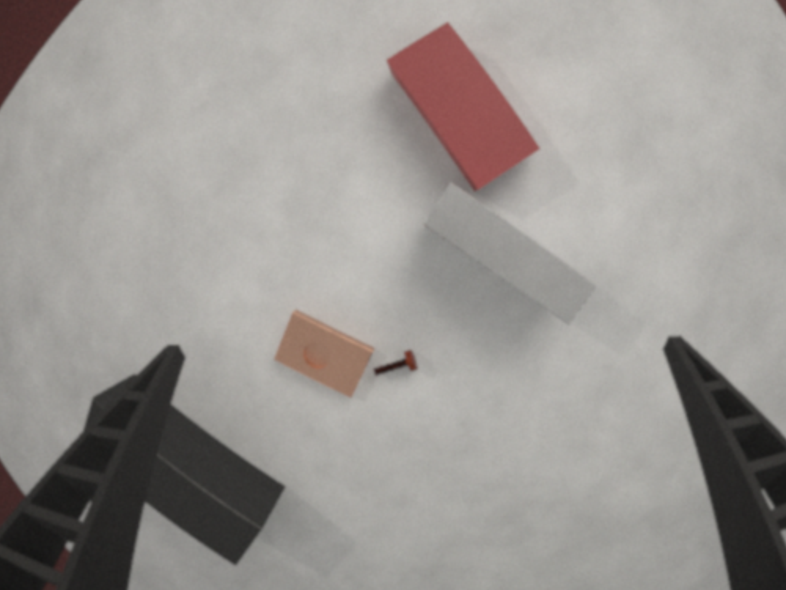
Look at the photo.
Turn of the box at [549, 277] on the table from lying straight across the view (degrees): 33
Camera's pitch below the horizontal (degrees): 78
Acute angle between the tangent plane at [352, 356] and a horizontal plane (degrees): 0
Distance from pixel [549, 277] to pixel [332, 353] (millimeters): 150
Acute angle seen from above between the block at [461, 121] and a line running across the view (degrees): 55
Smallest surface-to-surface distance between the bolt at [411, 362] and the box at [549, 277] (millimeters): 74
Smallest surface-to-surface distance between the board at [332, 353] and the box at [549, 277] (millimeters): 88
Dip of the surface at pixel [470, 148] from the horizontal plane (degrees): 0
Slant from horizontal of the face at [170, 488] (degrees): 0
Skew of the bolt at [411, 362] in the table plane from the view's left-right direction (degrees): 20
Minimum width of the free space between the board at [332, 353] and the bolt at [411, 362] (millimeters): 5
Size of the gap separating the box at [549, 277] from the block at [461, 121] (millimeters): 7
